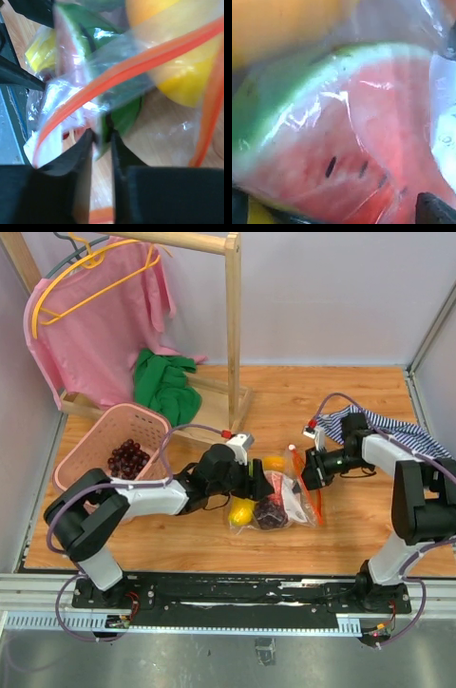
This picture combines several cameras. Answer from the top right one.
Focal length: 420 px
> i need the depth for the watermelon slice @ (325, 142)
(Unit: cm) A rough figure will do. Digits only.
13
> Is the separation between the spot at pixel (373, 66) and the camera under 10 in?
yes
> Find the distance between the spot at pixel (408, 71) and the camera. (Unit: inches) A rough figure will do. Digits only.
6
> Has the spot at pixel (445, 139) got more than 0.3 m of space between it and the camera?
no
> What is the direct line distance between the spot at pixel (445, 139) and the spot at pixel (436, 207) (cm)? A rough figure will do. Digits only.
4
